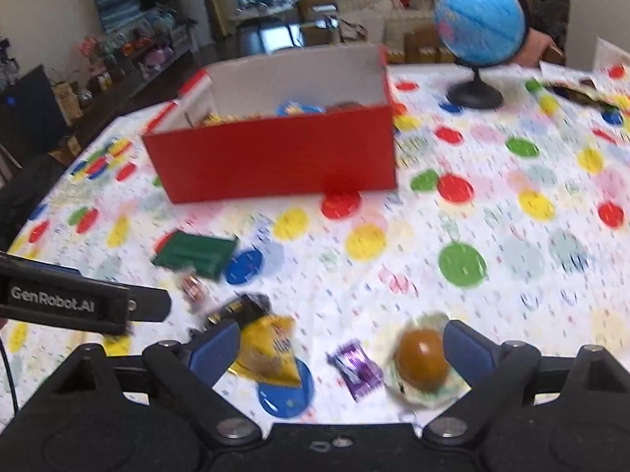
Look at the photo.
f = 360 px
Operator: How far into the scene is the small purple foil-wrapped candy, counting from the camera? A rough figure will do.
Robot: Approximately 25 centimetres
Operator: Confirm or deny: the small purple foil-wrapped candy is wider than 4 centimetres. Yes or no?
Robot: No
